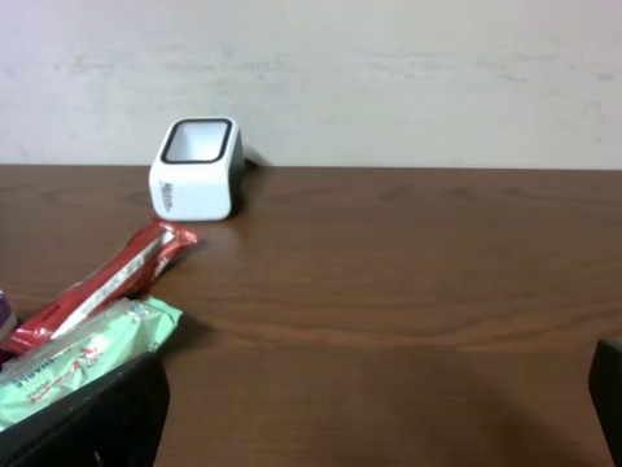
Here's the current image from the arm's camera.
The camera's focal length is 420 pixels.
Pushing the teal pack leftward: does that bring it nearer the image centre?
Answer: No.
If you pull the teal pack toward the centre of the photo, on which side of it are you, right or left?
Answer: Right.
